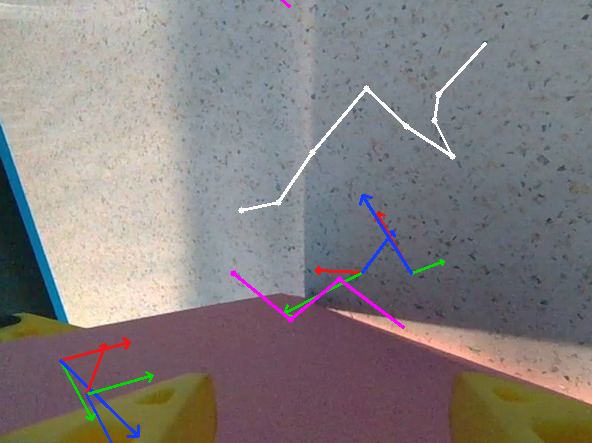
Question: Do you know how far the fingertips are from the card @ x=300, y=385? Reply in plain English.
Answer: It measures 0.085 metres.

